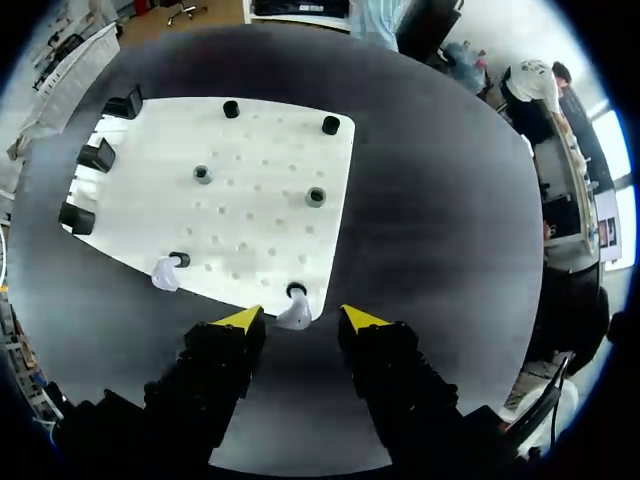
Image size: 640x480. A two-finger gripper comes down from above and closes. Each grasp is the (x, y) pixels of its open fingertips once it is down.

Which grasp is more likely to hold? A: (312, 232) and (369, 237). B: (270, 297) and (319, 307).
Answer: B

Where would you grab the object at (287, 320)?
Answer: [[260, 305], [323, 294]]

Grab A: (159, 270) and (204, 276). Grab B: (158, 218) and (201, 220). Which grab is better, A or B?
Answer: A

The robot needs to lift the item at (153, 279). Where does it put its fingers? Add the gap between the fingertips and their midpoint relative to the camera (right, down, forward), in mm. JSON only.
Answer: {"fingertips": [[174, 297], [184, 239]], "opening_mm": 40, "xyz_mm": [-85, 24, 119]}

